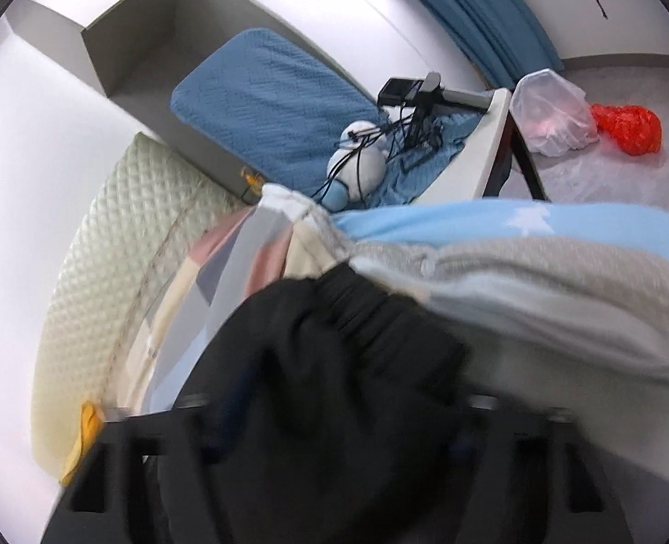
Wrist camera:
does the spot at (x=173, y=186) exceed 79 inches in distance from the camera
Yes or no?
No
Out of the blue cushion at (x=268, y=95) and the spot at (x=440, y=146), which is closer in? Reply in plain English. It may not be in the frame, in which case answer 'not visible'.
In the comparison between the blue cushion at (x=268, y=95) and the spot at (x=440, y=146), the closer to the camera is the spot at (x=440, y=146).
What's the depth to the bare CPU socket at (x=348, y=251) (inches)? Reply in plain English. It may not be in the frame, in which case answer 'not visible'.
not visible
